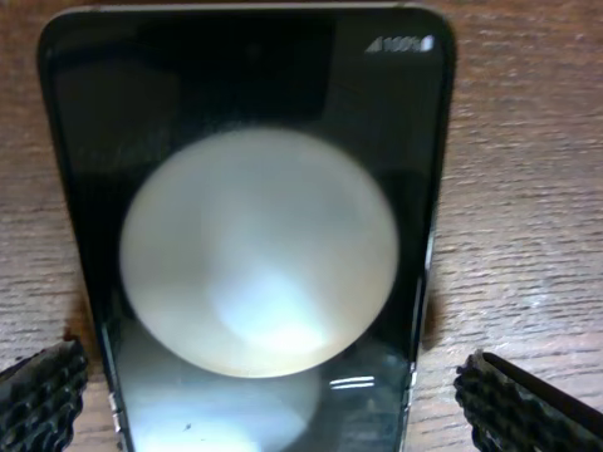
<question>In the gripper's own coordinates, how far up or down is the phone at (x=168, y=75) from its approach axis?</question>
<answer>In end-effector coordinates, the vertical delta from the gripper's pointing axis to the phone at (x=168, y=75) is 6.5 centimeters up.</answer>
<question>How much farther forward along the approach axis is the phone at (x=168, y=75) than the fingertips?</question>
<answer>Moving straight along its axis, the tool tip reaches the level of the phone at (x=168, y=75) after 0.5 centimeters.</answer>
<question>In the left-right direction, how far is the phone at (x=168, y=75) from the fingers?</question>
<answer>The sideways correction needed to align the end effector with the phone at (x=168, y=75) is 1.9 centimeters left.</answer>
